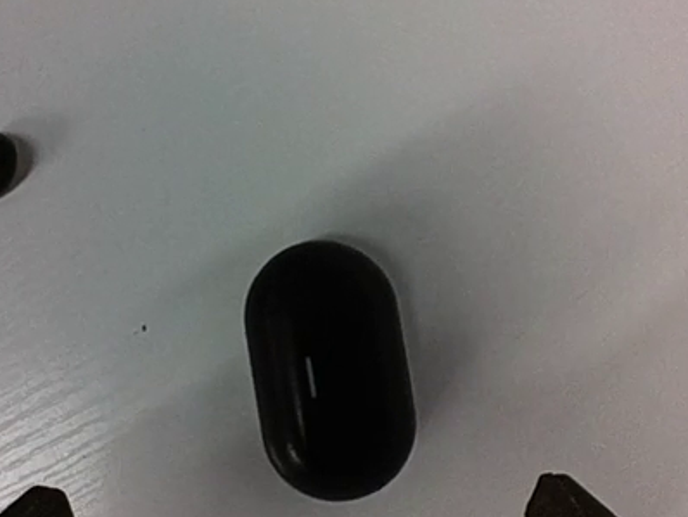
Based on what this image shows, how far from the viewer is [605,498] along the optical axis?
177mm

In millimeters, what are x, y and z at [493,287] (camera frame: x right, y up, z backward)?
(46, -9, -179)

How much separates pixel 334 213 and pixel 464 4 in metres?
0.093

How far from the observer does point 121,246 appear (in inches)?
6.07

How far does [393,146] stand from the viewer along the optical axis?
0.586ft

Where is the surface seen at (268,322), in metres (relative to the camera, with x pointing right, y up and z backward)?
(-0.018, -0.016, -0.143)

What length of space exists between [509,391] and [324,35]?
0.125 meters

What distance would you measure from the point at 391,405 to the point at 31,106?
131 millimetres

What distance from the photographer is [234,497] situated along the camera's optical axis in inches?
5.91

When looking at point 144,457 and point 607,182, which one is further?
point 607,182

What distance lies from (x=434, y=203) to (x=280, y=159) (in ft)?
0.158

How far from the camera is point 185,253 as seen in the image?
0.158 metres

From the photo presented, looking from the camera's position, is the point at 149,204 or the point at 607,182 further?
the point at 607,182

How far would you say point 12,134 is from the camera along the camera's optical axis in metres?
0.151

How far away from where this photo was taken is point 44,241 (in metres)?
0.149

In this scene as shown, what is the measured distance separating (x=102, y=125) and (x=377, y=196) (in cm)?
8.3

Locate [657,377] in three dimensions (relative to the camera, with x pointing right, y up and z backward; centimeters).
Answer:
(11.1, -4.3, -18.9)

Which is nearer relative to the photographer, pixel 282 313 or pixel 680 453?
pixel 282 313

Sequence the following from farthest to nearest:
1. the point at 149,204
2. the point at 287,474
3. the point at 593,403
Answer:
the point at 593,403
the point at 149,204
the point at 287,474

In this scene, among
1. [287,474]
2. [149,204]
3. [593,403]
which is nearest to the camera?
[287,474]

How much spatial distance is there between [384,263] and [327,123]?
45mm

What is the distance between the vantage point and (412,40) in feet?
0.614

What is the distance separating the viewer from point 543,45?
7.92 inches
